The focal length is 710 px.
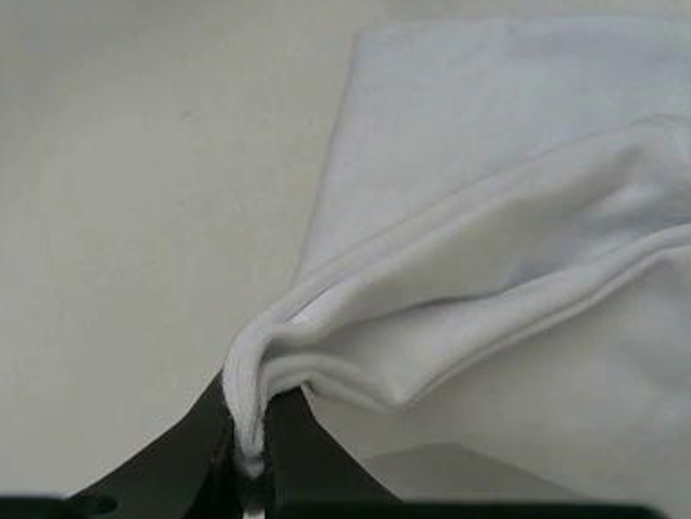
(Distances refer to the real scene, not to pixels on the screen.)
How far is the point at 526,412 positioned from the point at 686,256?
0.210 feet

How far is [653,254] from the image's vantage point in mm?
210

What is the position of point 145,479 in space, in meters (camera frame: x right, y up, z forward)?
(-0.024, -0.026, 0.082)

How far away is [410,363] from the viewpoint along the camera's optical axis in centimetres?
17.3

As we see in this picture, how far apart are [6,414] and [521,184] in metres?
0.312

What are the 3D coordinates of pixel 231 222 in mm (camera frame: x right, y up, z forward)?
(-57, 18, 353)

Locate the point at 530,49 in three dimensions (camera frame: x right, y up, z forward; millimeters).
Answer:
(76, 86, 305)

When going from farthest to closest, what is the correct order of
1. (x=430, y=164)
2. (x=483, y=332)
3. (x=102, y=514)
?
1. (x=430, y=164)
2. (x=483, y=332)
3. (x=102, y=514)

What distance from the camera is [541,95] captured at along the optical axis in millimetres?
298

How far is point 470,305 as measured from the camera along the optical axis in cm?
19.0

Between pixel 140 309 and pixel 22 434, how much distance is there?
9.8 centimetres

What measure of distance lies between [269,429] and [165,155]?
0.305 m

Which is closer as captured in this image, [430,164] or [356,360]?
[356,360]

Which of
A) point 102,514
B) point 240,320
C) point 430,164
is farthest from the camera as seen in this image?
point 240,320

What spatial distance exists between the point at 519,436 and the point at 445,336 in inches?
2.26

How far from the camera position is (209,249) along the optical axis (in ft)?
1.158

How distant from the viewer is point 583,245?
21.5 centimetres

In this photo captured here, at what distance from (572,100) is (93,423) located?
0.885 feet

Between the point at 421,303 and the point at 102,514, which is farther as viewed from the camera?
the point at 421,303

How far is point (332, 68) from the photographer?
0.356 metres

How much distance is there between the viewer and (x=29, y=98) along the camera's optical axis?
1.455ft

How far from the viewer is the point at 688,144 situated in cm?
21.9

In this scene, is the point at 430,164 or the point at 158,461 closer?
the point at 158,461
